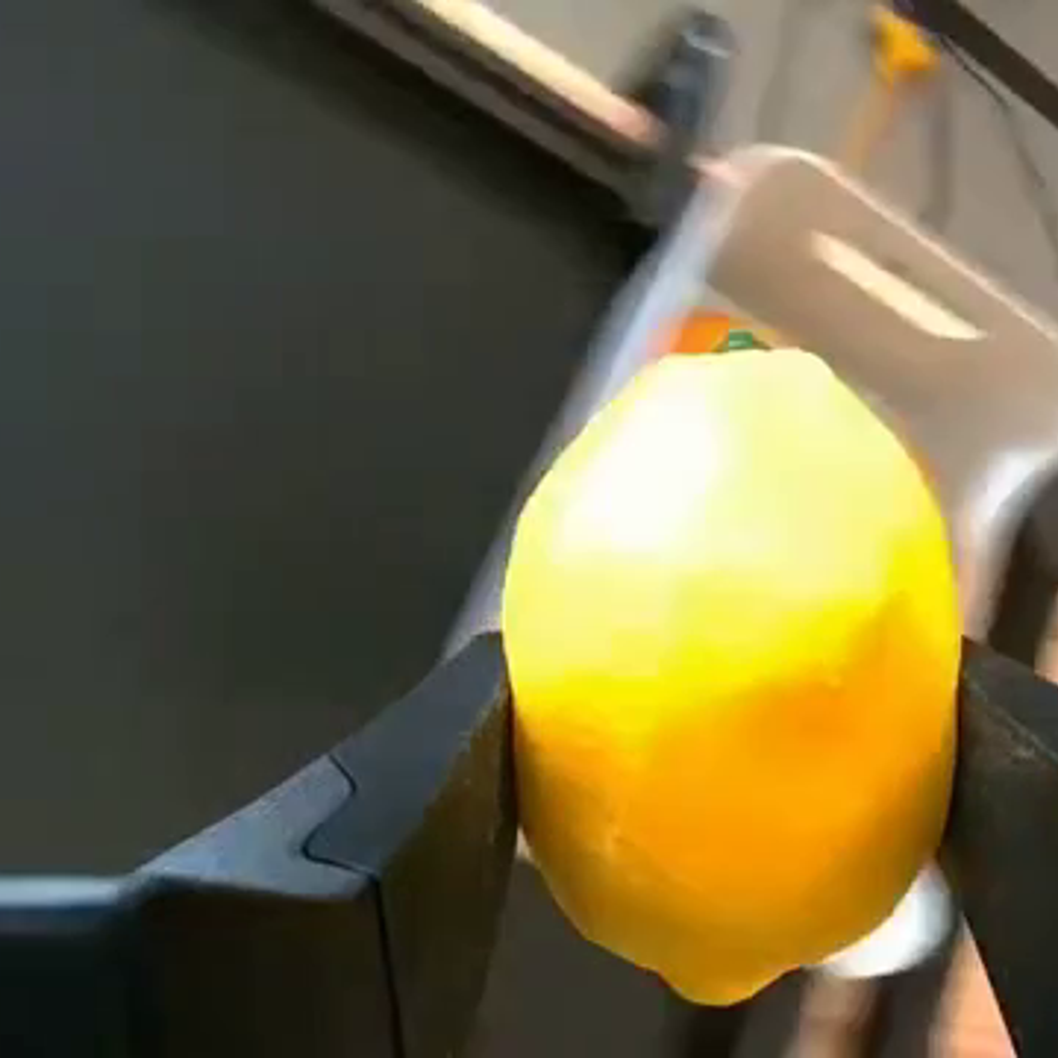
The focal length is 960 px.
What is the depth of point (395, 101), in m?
0.31
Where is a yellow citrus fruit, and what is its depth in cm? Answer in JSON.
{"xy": [733, 606], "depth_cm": 8.4}
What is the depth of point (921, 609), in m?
0.09
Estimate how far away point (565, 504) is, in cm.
9.6
